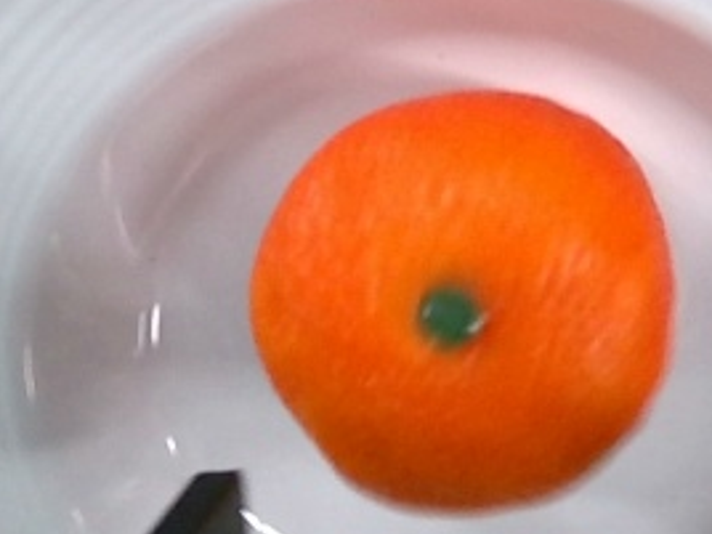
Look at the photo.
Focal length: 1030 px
<question>How far off is the surface at (174, 65) from whoever took this picture?</question>
<answer>17.6 centimetres.</answer>
<question>Report the depth value at the surface at (128, 285).</question>
<answer>Roughly 20.2 centimetres.</answer>
<question>Measure how much further back the surface at (200, 83) is relative to the surface at (580, 455).</question>
<answer>I'd say 3.2 centimetres.</answer>
<question>Farther one, the surface at (35, 511) or the surface at (514, 251)?</question>
<answer>The surface at (35, 511).</answer>
<question>Along the viewing direction, how far away is the surface at (407, 437)?</question>
<answer>I'd estimate 14.8 centimetres.</answer>
<question>Now find how far the surface at (174, 65) is from the surface at (514, 251).</question>
<answer>Straight line: 7.0 centimetres.</answer>
